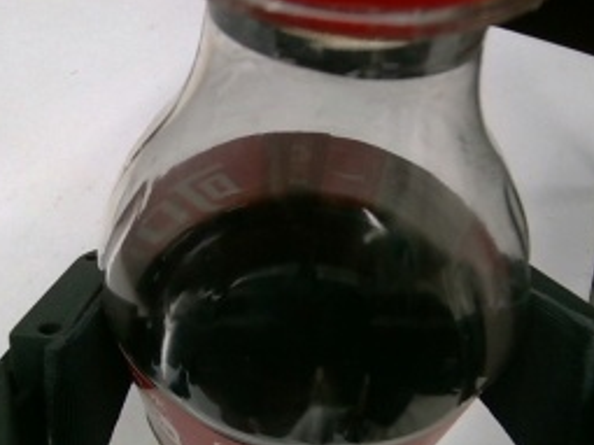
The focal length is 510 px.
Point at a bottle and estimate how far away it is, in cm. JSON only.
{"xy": [315, 252], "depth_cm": 6.5}
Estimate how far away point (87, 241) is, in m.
0.26
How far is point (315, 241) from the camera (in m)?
0.07
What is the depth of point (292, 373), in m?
0.07
